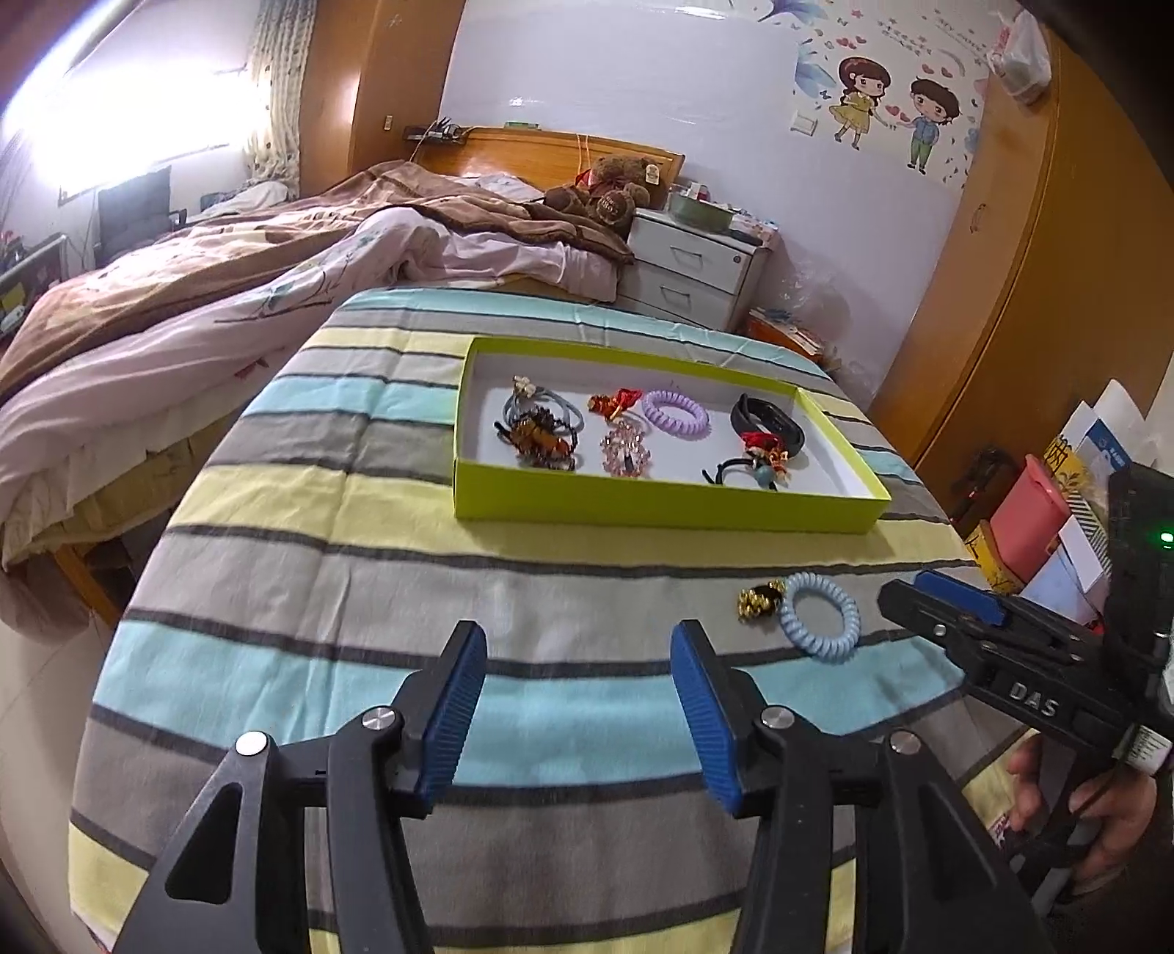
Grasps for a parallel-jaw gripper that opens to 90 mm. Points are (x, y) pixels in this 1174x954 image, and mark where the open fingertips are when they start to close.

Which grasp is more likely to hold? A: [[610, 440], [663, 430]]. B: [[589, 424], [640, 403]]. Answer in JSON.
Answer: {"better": "B", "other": "misses"}

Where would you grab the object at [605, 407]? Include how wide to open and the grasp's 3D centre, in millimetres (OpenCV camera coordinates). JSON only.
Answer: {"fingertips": [[575, 398], [649, 420]], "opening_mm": 54, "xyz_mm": [20, -72, 305]}

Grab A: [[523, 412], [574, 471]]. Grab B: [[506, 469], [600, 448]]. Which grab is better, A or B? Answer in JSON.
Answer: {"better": "A", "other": "slips"}

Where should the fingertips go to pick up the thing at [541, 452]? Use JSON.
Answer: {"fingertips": [[492, 447], [583, 429]]}

